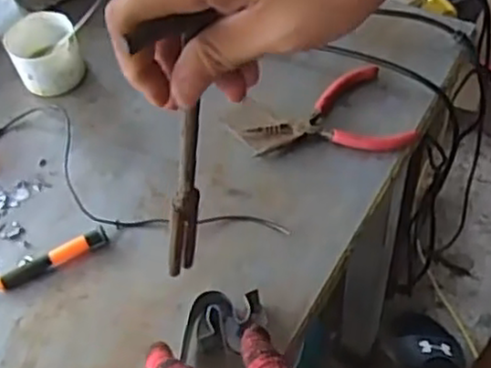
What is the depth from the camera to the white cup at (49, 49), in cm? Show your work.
Edge pixels: (27, 14), (67, 93)
Real size across the view: about 8.7 cm
Size in the image = sqrt((67 - 27)^2 + (93 - 14)^2) = 89 px
Focal length: about 710 px
Depth = focal length * real size / size in the image = 710 * 8.7 / 89 = 69.4 cm
